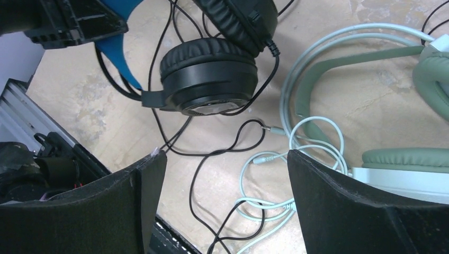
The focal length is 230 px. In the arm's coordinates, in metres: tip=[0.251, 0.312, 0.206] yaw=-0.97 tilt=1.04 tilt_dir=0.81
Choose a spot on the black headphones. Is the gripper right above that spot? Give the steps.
Black headphones: at (208, 65)
Where the gripper would land: (273, 155)
Error right in the image ≈ -0.031 m
Error up in the image ≈ 0.078 m
Image right, in the arm's axes = (cos(yaw), sin(yaw)) = (cos(-0.97), sin(-0.97)) = (0.565, -0.825)
Image up, in the arm's axes = (-sin(yaw), cos(yaw)) = (0.825, 0.565)
Move = error right · image right + error up · image up = -0.031 · (0.565, -0.825) + 0.078 · (0.825, 0.565) = (0.047, 0.070) m
Target = tip + move = (0.251, 0.312) + (0.047, 0.070) = (0.298, 0.382) m
Length of the move = √(0.047² + 0.070²) = 0.084 m
Lined up (within 0.02 m)? 0.084 ≥ 0.02, so no
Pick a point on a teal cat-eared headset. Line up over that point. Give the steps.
Teal cat-eared headset: at (426, 160)
Where the gripper would land: (273, 155)
Error right in the image ≈ 0.145 m
Error up in the image ≈ -0.004 m
Image right, in the arm's axes = (cos(yaw), sin(yaw)) = (cos(-0.97), sin(-0.97)) = (0.565, -0.825)
Image up, in the arm's axes = (-sin(yaw), cos(yaw)) = (0.825, 0.565)
Move = error right · image right + error up · image up = 0.145 · (0.565, -0.825) + (-0.004) · (0.825, 0.565) = (0.079, -0.122) m
Target = tip + move = (0.251, 0.312) + (0.079, -0.122) = (0.330, 0.190) m
Length of the move = √(0.079² + (-0.122)²) = 0.145 m
Lined up already (within 0.02 m)? 0.145 ≥ 0.02, so no
